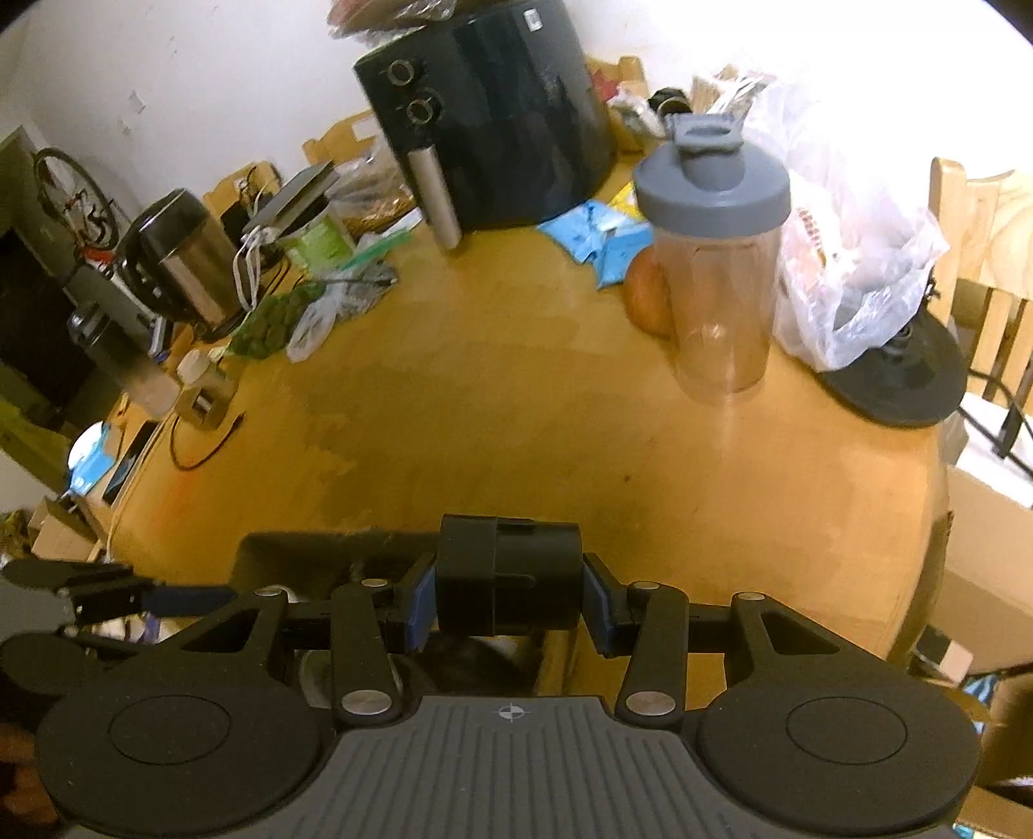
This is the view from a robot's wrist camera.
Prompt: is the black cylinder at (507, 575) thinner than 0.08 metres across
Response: Yes.

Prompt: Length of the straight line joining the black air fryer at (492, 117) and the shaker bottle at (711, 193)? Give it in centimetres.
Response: Around 36.6 centimetres.

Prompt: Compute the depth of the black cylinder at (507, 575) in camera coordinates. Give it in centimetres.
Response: Around 11.5 centimetres.

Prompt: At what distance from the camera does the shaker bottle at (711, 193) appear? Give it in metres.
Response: Around 0.197 metres.

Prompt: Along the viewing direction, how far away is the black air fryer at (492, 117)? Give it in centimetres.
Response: Around 44.5 centimetres.

